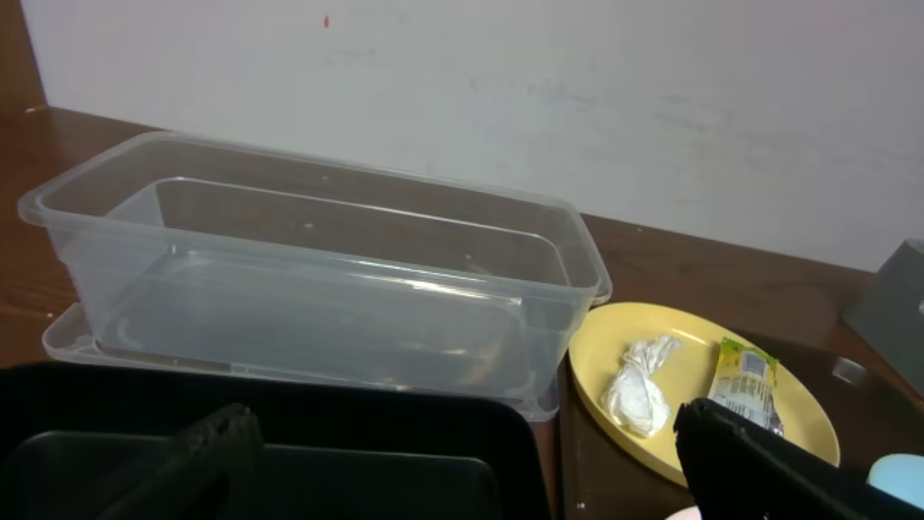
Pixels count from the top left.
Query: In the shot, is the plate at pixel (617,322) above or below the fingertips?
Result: above
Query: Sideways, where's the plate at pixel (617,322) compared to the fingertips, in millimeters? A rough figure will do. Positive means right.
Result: +128
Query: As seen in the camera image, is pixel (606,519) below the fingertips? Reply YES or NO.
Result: YES
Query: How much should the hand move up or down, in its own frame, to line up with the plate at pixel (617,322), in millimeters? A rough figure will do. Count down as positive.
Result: +148
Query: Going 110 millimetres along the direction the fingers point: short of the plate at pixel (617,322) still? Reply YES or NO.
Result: YES
